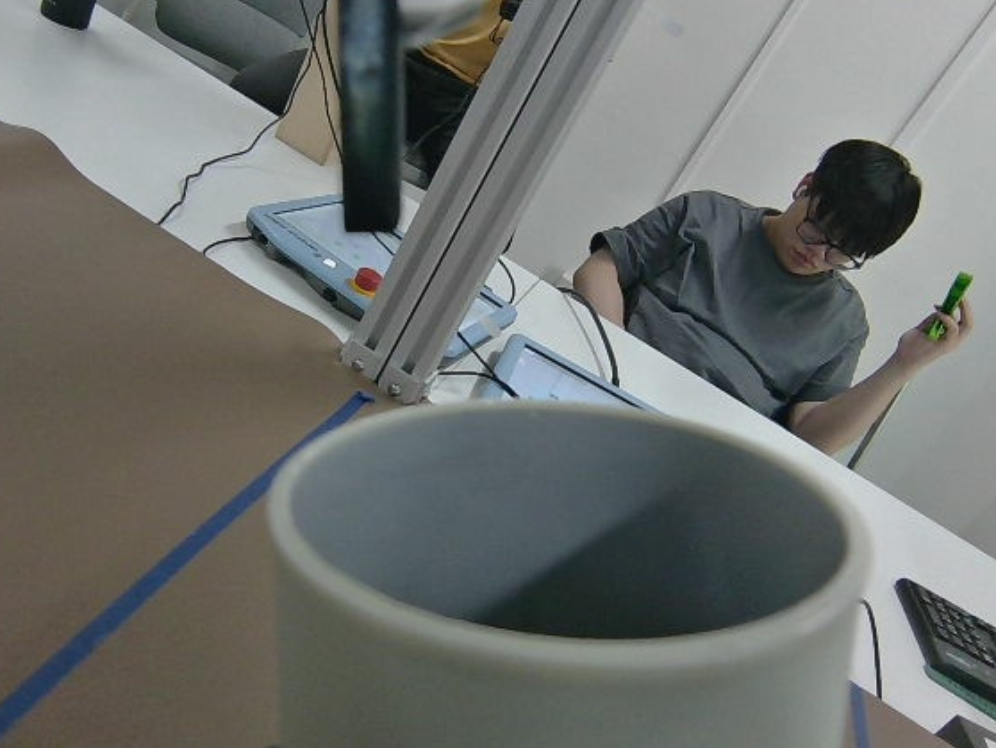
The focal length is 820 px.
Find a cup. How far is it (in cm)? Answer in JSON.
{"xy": [545, 577], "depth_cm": 16.0}
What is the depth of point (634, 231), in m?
1.663
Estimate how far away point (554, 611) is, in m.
0.160
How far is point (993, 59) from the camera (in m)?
2.065
